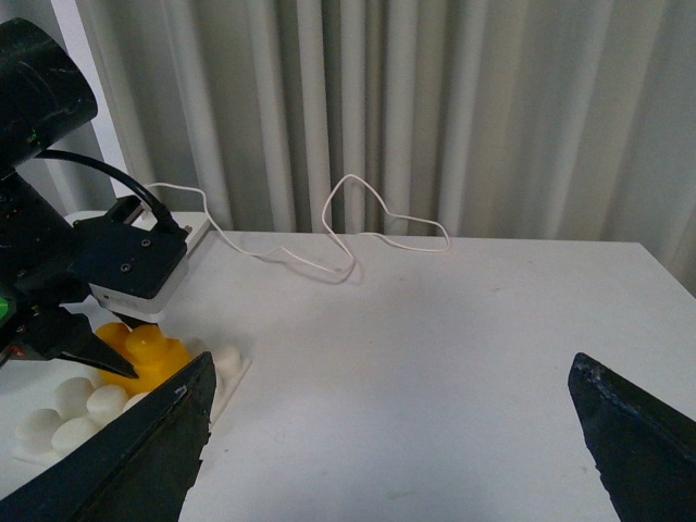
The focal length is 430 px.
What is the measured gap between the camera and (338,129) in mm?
560

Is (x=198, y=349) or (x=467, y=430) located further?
(x=198, y=349)

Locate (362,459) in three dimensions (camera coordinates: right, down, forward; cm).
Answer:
(1.0, 13.5, 30.2)

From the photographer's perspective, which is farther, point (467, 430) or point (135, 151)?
point (135, 151)

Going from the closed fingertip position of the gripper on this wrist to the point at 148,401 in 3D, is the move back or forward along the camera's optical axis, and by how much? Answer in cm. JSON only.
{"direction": "back", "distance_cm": 2.1}

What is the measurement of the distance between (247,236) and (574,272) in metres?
0.417

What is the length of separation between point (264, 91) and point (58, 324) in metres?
0.382

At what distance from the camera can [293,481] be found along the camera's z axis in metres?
0.288

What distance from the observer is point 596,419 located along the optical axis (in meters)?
0.088

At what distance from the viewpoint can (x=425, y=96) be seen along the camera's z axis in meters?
0.540

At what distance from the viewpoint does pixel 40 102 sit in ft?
0.687

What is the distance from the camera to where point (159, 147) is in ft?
2.033

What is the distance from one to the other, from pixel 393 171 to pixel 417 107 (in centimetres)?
8.4

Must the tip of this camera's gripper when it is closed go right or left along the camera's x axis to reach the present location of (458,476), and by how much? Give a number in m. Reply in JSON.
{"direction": "right", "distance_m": 0.066}

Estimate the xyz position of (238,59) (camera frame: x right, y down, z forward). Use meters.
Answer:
(-0.139, -0.262, 0.545)

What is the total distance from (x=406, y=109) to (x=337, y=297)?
243 mm

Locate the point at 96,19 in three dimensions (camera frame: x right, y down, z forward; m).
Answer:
(-0.301, -0.295, 0.511)

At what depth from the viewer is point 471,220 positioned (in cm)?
61.4

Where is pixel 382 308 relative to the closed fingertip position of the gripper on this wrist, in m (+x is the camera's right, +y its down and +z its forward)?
(0.027, 0.021, 0.351)

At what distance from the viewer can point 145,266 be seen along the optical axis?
23.4cm

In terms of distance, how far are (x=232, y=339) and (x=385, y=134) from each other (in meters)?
0.314

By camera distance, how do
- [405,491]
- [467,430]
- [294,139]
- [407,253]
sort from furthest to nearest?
1. [294,139]
2. [407,253]
3. [467,430]
4. [405,491]

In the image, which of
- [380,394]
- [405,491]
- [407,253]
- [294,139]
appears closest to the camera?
[405,491]

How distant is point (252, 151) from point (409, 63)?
0.244 m

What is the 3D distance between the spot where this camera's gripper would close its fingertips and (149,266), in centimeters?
17.8

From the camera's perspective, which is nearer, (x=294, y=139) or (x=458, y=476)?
(x=458, y=476)

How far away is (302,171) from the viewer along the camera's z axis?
60.4 centimetres
